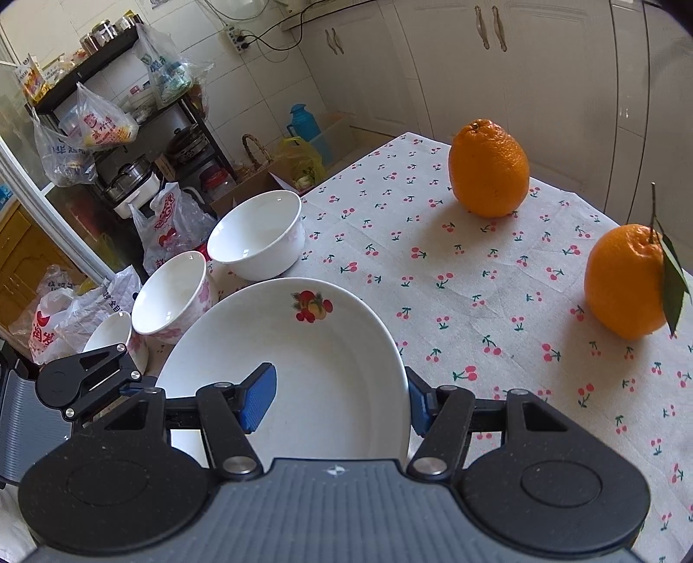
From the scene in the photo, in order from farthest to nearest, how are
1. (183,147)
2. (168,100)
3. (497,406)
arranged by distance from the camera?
1. (183,147)
2. (168,100)
3. (497,406)

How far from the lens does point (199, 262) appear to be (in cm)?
33.4

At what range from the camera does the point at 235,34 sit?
117.9 cm

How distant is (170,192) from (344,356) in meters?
1.207

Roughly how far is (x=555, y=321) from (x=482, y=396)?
0.085 meters

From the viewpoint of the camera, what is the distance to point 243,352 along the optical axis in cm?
18.2

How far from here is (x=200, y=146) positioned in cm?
133.3

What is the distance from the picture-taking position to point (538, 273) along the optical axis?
0.234 meters

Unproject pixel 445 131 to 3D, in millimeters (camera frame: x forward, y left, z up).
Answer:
(1100, -433, 654)

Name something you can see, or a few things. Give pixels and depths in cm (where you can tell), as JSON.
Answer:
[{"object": "shelf rack", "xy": [88, 66]}, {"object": "plate", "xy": [303, 368], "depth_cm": 17.0}]

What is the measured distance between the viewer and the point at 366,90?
129.8 centimetres

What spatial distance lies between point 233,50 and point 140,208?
37.83 inches

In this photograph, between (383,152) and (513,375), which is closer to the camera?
(513,375)

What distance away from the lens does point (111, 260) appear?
114.2 cm

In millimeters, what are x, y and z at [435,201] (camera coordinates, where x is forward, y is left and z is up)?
(331, -108, 105)

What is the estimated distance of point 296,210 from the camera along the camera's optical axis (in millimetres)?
328

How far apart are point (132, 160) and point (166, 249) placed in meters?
0.645
